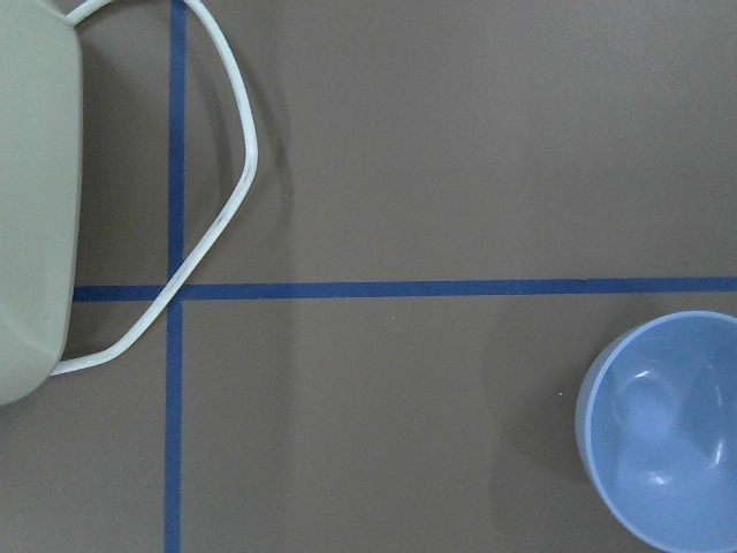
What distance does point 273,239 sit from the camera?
0.359 metres

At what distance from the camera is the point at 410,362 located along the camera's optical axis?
0.361m

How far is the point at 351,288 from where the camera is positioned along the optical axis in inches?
14.20

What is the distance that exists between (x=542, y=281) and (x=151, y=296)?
0.264 meters

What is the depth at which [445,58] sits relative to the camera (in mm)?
371

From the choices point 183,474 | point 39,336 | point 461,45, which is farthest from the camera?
point 461,45

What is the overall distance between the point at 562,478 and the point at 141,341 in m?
0.297

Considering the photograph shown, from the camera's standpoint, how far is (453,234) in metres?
0.366

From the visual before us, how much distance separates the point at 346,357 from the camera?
1.176ft

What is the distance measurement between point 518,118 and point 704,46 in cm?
14.8

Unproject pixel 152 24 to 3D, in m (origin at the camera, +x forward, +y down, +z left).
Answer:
(0.360, -0.172, 0.146)

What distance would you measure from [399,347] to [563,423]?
12.4 centimetres

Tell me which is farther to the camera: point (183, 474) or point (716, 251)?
point (716, 251)

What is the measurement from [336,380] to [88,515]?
0.182 meters

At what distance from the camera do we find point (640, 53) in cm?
37.9

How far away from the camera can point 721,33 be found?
0.384 m

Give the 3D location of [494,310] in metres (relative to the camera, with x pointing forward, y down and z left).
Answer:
(0.365, 0.022, -0.086)

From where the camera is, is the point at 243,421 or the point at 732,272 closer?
the point at 243,421

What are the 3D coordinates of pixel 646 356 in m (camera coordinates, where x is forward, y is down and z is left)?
(0.358, 0.052, -0.186)

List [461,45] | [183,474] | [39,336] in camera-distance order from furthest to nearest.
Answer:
[461,45], [183,474], [39,336]

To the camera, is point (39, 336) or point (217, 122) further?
point (217, 122)

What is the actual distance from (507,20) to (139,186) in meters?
0.278

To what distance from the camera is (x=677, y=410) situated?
35.9 centimetres
